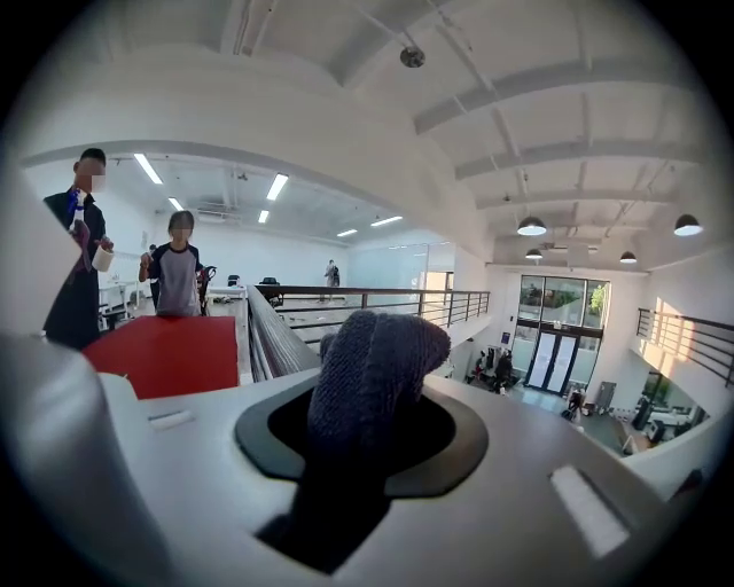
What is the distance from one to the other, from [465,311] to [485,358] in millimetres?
2993

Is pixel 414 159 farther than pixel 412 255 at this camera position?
No

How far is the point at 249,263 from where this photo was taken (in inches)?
229.41

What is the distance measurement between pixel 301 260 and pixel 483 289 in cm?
727.7

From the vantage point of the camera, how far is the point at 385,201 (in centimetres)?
210.6

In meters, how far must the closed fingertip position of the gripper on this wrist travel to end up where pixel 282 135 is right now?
1.991

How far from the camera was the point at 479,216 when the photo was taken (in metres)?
4.306

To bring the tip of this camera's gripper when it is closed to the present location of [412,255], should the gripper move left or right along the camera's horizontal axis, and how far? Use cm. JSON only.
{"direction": "right", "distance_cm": 146.6}

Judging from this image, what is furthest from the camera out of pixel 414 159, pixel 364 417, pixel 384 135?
pixel 414 159

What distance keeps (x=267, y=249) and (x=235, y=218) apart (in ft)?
5.494

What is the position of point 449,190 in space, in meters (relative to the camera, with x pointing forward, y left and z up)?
(3.090, -1.679, 2.018)

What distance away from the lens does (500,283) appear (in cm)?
561.6

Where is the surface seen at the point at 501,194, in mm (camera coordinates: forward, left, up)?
(3297, -3295, 2323)

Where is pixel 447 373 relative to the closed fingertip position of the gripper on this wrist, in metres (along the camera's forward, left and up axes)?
(3.890, -2.095, -2.131)

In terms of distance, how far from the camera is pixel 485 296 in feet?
18.901

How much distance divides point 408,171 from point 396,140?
498mm

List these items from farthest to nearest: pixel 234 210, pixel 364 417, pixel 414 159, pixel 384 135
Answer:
pixel 234 210
pixel 414 159
pixel 384 135
pixel 364 417

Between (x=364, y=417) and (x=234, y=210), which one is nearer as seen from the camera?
(x=364, y=417)

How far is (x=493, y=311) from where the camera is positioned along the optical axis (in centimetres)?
576.5

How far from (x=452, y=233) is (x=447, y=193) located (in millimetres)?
841

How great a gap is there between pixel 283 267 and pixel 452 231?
241.30 inches

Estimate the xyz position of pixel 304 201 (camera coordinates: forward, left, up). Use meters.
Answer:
(5.194, 2.073, 2.908)

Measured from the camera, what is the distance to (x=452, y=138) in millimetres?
2223

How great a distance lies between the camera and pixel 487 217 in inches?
177.03

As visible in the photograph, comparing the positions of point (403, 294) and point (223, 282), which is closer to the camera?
point (403, 294)

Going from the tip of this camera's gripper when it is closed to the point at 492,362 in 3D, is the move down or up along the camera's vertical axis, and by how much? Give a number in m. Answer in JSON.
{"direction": "down", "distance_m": 2.746}

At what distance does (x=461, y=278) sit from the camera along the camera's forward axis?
4377 mm
